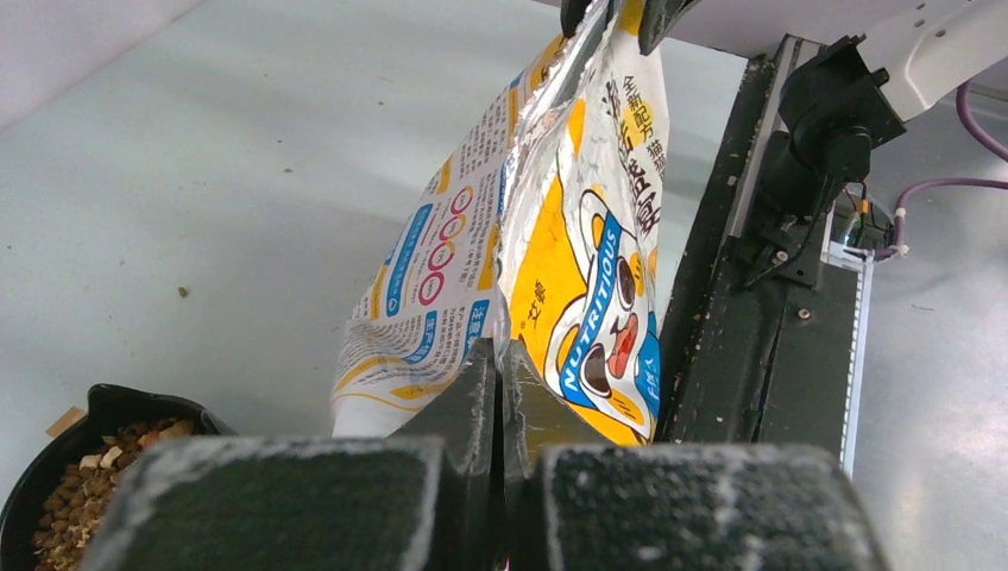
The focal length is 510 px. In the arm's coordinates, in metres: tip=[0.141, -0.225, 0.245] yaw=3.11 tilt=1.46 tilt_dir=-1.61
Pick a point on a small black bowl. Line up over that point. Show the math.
Small black bowl: at (120, 405)
Going straight down, the gripper lands at: (502, 351)
Gap right in the image ≈ -0.244 m
Gap up in the image ≈ 0.052 m, after correcting for the viewing angle (in raw pixels, the point is below the landing spot)
Image right, in the arm's axes = (cos(yaw), sin(yaw)) = (cos(3.11), sin(3.11)) = (-1.000, 0.032)
Image up, in the arm's axes = (-sin(yaw), cos(yaw)) = (-0.032, -1.000)
Move = gap right × image right + gap up × image up = -0.244 × (-1.000, 0.032) + 0.052 × (-0.032, -1.000) = (0.242, -0.060) m
Target = tip + move = (0.141, -0.225) + (0.242, -0.060) = (0.383, -0.285) m
Distance to move = √(0.242² + (-0.060)²) = 0.249 m
Lined up to begin with (within 0.02 m)? 0.249 ≥ 0.02, so no
